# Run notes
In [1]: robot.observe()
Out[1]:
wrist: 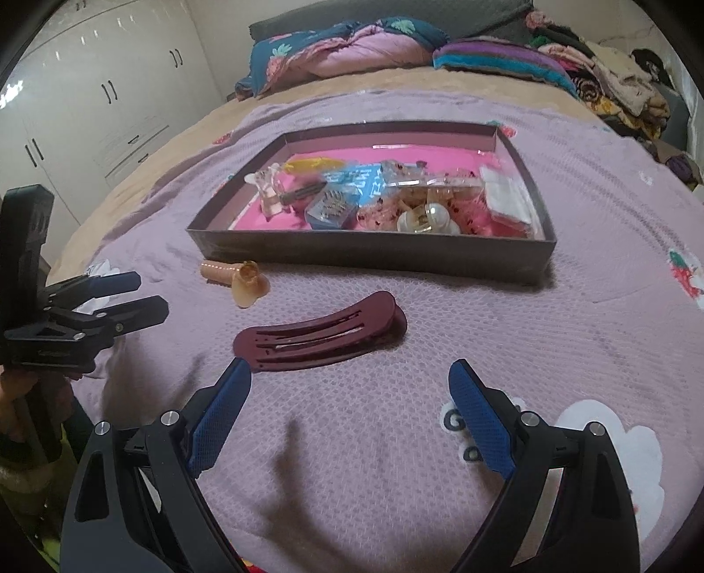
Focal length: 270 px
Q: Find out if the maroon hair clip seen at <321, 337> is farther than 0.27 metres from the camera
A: no
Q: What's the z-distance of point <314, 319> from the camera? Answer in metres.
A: 0.174
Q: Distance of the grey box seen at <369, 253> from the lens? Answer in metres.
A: 0.180
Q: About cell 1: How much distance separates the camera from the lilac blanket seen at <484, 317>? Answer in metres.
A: 0.152
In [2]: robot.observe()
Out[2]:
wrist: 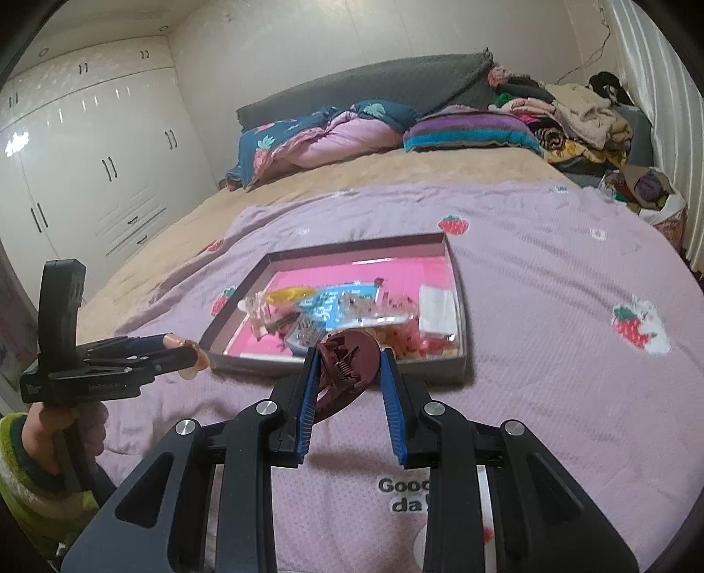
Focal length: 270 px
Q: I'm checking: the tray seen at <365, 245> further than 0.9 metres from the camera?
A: no
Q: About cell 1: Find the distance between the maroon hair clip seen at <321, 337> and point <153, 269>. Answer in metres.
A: 0.247
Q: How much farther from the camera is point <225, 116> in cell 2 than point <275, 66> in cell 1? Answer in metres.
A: 1.184
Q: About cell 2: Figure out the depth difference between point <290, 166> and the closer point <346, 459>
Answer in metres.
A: 1.135
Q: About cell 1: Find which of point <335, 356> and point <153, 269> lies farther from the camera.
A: point <153, 269>
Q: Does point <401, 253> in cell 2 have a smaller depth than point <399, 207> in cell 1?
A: no
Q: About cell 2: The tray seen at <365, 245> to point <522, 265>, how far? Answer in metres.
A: 0.236
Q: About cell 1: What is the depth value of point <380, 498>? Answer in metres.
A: 0.103
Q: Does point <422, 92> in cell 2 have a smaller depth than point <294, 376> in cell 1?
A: no
